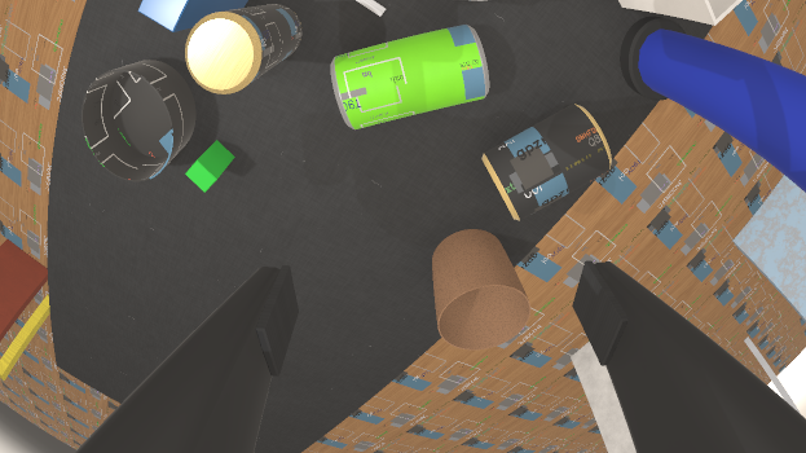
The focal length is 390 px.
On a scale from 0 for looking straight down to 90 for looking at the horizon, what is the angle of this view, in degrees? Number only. 33
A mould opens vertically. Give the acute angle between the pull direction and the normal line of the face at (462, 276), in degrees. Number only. 88
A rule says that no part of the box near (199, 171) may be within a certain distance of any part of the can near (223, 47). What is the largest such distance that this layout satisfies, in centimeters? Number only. 10.1
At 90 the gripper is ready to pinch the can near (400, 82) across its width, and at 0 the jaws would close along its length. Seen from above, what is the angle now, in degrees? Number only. 13
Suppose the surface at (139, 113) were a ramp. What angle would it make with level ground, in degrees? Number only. 0
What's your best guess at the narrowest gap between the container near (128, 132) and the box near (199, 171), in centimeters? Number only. 2.0
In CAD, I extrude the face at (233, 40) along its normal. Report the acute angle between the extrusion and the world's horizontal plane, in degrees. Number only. 90
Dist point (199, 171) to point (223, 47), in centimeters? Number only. 16.3
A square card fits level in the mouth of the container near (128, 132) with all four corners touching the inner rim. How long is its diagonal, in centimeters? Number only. 11.1
